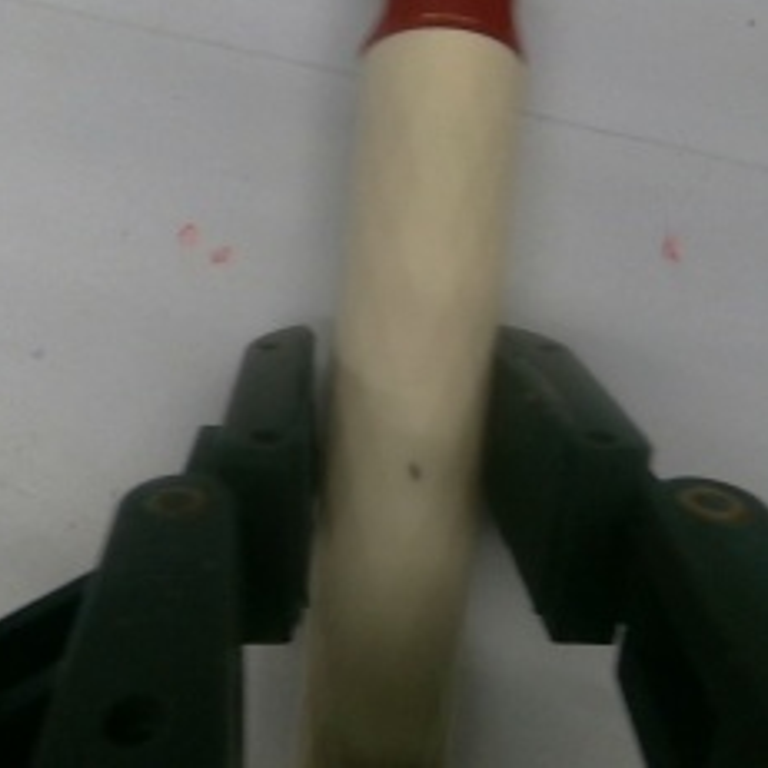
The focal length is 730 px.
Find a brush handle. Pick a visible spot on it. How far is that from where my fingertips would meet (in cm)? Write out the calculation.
Where the fingertips would meet: at (398, 410), depth ≈ 11.2 cm
Brush handle: at (420, 270), depth ≈ 8.4 cm
Forward = object depth − fingertip depth = 8.4 − 11.2 = -2.8 cm
Right of the fingertips ≈ 0.0 cm
Down from the fingertips ≈ -1.8 cm
Distance = √(forward² + right² + down²) = √((-2.8)² + 0.0² + (-1.8)²) = 3.3 cm
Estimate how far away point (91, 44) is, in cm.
11.7
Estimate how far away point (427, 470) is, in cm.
8.3
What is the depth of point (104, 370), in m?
0.112
